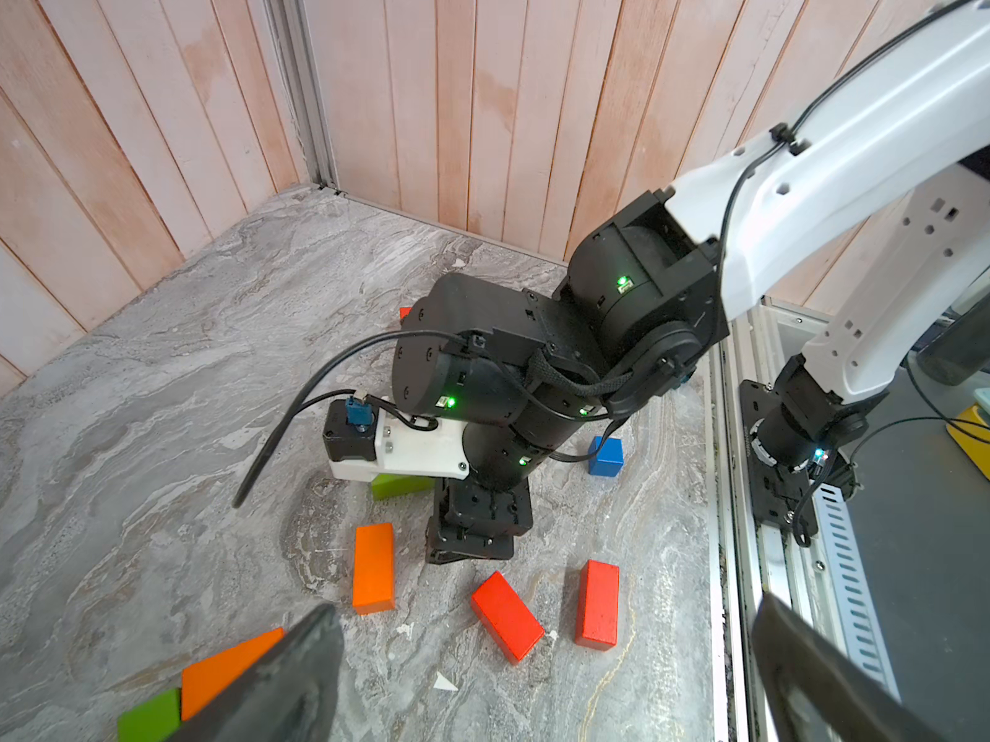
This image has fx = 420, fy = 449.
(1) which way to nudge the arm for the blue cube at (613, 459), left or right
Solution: Right.
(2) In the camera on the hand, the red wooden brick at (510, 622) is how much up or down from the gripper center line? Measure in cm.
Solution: Down by 22.1 centimetres.
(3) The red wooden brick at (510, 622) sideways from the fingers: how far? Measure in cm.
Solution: Left by 2.9 centimetres.
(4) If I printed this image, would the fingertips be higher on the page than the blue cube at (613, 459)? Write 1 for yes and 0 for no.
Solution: 0.
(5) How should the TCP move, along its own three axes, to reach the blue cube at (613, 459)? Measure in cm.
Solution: Right by 7.0 centimetres, down by 18.0 centimetres, forward by 29.0 centimetres.
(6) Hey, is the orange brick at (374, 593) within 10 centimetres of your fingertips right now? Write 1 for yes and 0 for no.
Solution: 0
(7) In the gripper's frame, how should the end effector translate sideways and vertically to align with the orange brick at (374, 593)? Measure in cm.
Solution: Left by 13.4 centimetres, down by 19.8 centimetres.
